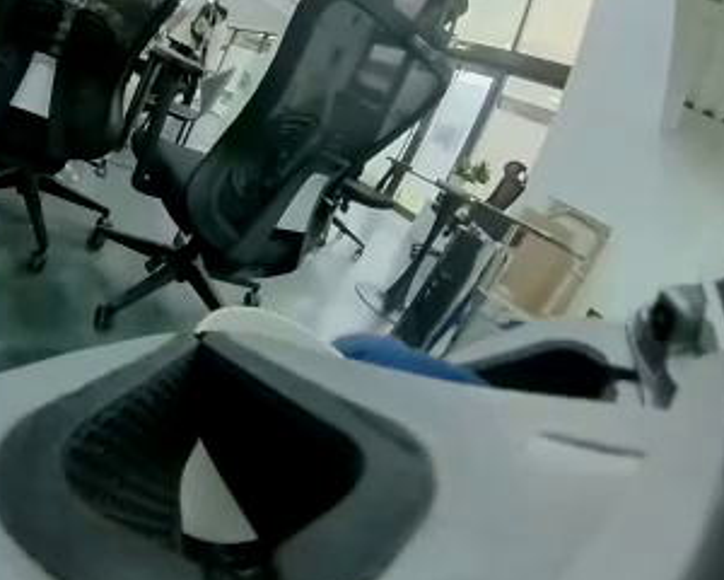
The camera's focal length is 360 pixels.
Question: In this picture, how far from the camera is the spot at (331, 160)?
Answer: around 80.6 centimeters

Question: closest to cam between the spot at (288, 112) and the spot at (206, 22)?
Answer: the spot at (288, 112)

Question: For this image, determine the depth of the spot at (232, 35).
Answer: around 389.0 centimeters

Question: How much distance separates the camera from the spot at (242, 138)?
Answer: around 67.3 centimeters

